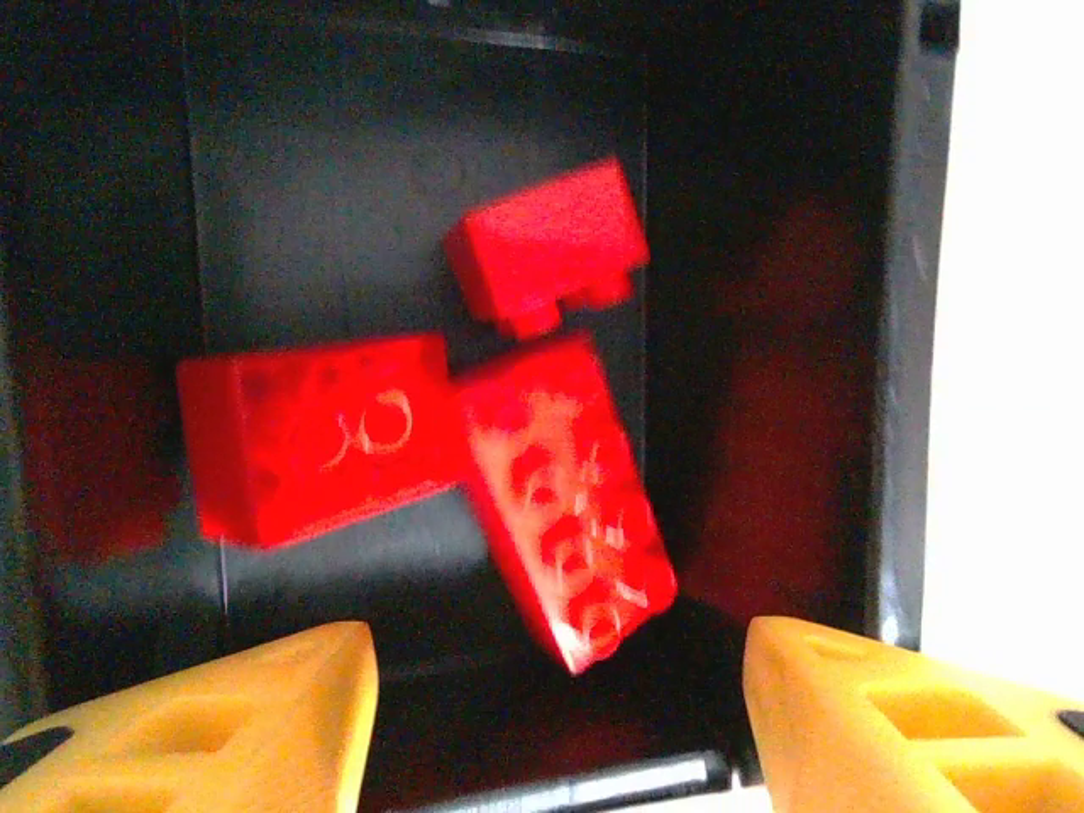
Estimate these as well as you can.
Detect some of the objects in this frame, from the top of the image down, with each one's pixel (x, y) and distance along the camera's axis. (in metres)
black plastic bin: [182, 180], 0.123 m
red toy brick: [575, 239], 0.121 m
red toy brick: [283, 446], 0.113 m
red toy brick: [563, 507], 0.132 m

